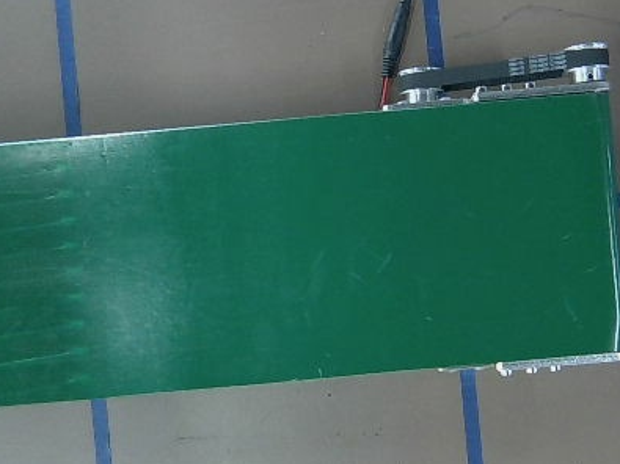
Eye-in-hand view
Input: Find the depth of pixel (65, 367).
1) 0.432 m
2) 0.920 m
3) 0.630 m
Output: 1) 0.432 m
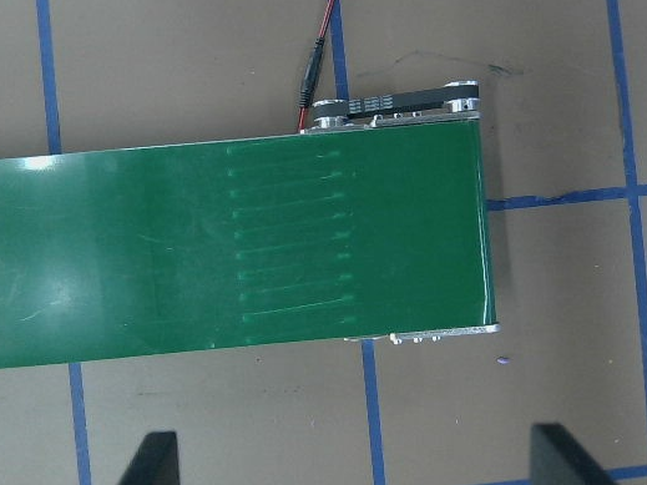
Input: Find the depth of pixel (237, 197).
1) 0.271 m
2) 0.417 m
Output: 2) 0.417 m
